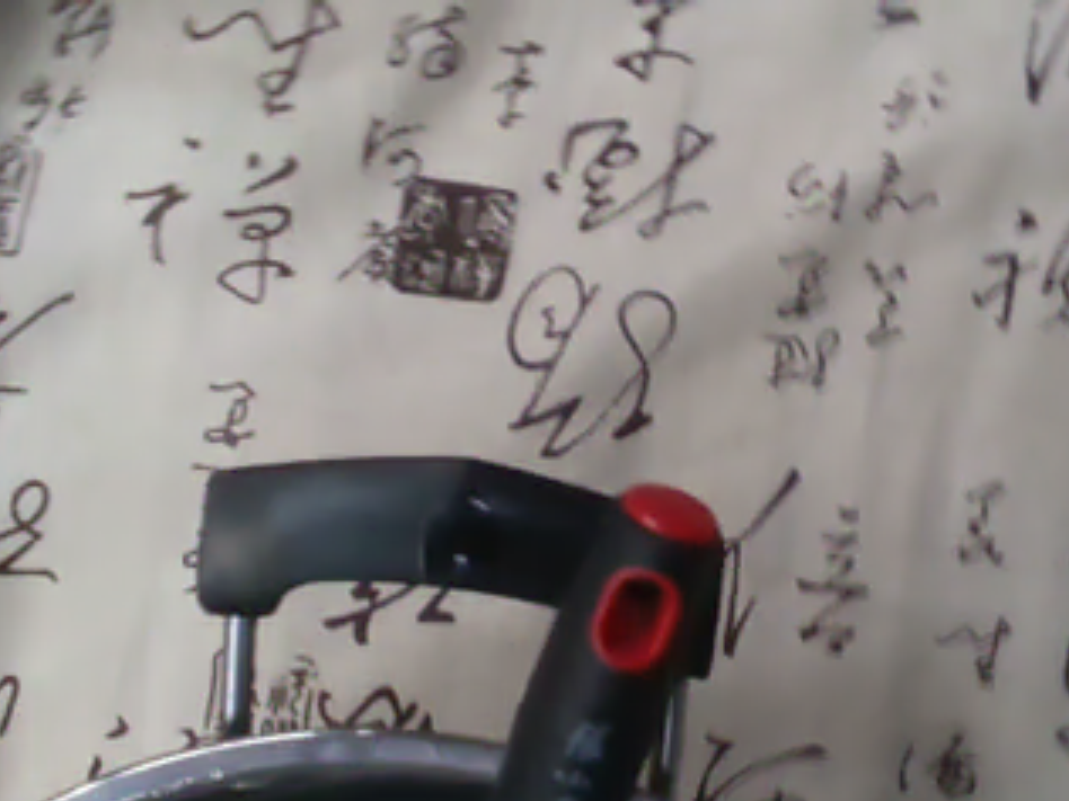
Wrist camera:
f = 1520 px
(1) What would you say the width of the red button located at (637, 606) is?
Solution: 1.4 centimetres.
(2) Depth to the red button located at (637, 606), please.
[A] 56.0 centimetres
[B] 26.3 centimetres
Solution: B
